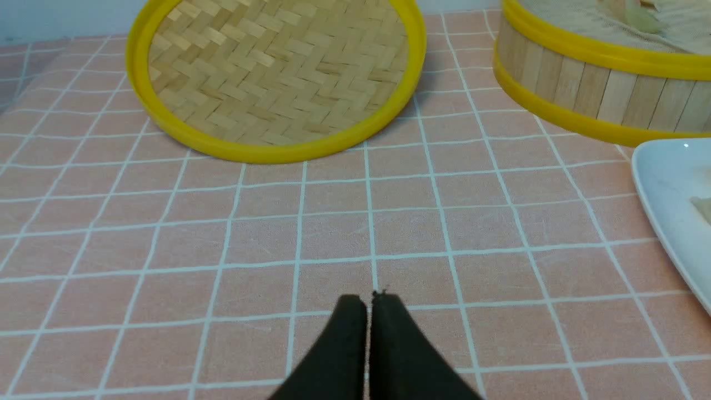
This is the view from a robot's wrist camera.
Query: What is the depth value of point (x=351, y=291)? Answer in a sentence.
Result: The distance from the camera to point (x=351, y=291) comes out to 29 cm.
Query: What distance is there between point (x=546, y=355) and point (x=266, y=316)? Answer in a sentence.
Result: The distance of point (x=546, y=355) from point (x=266, y=316) is about 15 cm.
Query: Work out how far point (x=546, y=355) is from the camera's viewpoint. Answer in a sentence.
Result: The photo places point (x=546, y=355) at a depth of 25 cm.
Query: Where along the depth axis is point (x=582, y=64), counting from the camera? Answer in a sentence.
Result: From the viewpoint of this photo, point (x=582, y=64) is 36 cm away.
Query: Compute the depth of point (x=494, y=140) in camera coordinates. Answer in a sentence.
Result: Relative to the camera, point (x=494, y=140) sits at a depth of 39 cm.
Query: how far is it point (x=351, y=291) to point (x=385, y=144)
Answer in a sentence.
Result: The straight-line distance between point (x=351, y=291) and point (x=385, y=144) is 15 cm.
Query: Work out how far point (x=494, y=140) is from point (x=582, y=64). Answer in a sentence.
Result: The distance separating point (x=494, y=140) and point (x=582, y=64) is roughly 8 cm.
